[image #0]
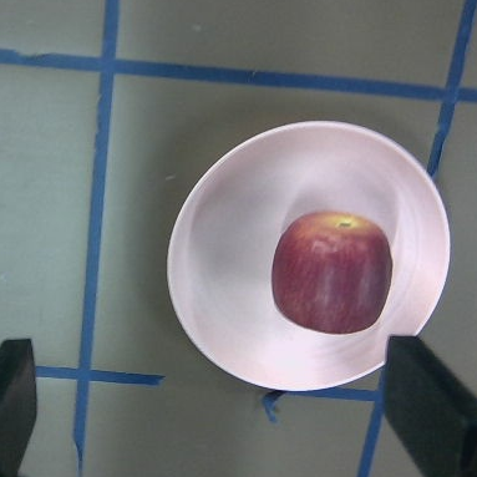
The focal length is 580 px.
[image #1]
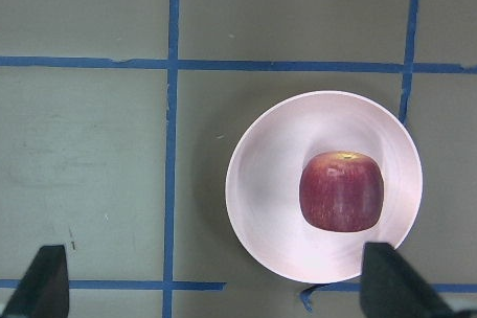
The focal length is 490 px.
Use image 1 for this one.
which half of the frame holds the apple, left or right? right
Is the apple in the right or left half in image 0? right
